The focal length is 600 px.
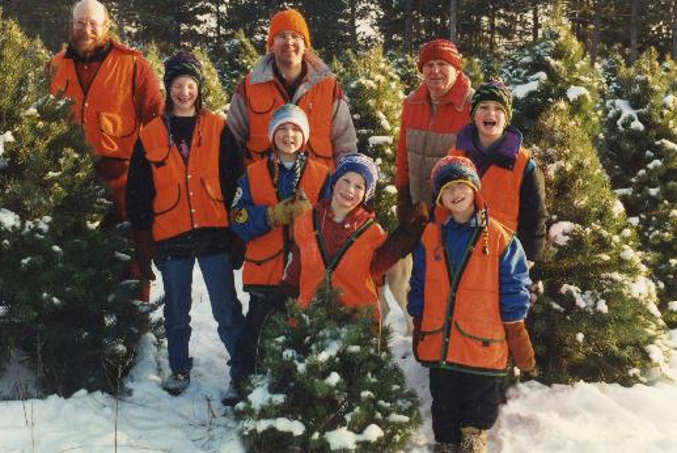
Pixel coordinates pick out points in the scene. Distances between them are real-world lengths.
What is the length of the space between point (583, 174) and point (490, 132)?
3.80ft

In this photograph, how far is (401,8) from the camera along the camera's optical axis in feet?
123

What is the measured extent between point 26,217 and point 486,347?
3.08m

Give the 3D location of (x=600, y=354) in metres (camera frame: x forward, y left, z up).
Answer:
(4.72, -2.07, -1.01)

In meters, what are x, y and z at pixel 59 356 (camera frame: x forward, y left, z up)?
(4.14, 1.89, -0.88)

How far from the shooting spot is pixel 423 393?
15.2ft

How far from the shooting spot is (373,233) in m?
3.88

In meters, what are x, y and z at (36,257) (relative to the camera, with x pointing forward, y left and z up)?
(3.93, 1.94, -0.20)

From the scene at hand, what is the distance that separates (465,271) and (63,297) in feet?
8.57

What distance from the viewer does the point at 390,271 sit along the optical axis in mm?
5366

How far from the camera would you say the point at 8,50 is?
13.6 feet

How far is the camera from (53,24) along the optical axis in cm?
3806

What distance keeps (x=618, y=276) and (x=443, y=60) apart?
2.11m

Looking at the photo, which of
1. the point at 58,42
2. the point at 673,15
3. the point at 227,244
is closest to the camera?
the point at 227,244

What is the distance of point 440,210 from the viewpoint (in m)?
3.85

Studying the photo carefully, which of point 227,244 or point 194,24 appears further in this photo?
point 194,24

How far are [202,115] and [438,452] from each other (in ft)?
9.07

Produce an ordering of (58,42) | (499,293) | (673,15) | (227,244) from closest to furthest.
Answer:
(499,293) < (227,244) < (673,15) < (58,42)

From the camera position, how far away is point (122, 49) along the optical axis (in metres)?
4.71

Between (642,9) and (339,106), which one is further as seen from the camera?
(642,9)

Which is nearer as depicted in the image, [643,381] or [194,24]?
[643,381]

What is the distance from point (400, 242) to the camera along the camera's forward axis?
381cm

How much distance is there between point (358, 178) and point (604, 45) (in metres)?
38.9
